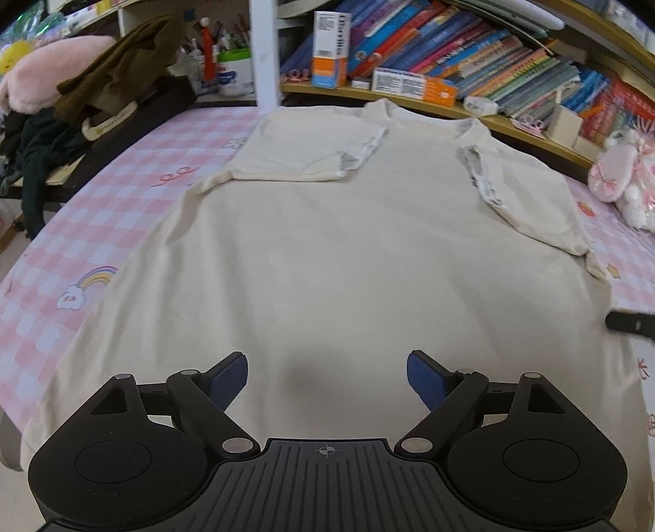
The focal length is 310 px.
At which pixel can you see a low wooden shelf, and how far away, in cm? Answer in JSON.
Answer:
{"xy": [409, 103], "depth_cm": 43.8}

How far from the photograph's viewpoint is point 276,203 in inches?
11.47

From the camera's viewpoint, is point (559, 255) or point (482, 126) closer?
point (559, 255)

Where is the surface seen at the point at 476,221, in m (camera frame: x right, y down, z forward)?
(0.153, -0.063, 0.286)

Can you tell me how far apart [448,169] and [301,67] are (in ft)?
1.170

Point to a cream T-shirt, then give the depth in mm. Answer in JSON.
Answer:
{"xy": [328, 244], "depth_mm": 255}

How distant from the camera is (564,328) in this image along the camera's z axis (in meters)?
0.204

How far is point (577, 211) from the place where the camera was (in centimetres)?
30.7

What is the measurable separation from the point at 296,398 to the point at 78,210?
376 mm

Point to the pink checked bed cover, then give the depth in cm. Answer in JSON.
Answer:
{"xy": [82, 228], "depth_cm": 27.3}

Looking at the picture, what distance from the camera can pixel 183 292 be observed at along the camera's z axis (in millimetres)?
220

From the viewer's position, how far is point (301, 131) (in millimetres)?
406

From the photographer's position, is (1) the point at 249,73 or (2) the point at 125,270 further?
(1) the point at 249,73

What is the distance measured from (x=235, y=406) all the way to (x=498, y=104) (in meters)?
0.615

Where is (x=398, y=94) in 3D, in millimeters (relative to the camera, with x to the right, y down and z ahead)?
(120, -319, 440)

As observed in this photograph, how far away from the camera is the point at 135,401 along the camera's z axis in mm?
70

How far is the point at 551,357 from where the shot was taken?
0.616 ft

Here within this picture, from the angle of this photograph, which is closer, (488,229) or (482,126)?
(488,229)

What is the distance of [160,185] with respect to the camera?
319 mm

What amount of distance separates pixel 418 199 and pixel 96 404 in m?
0.313
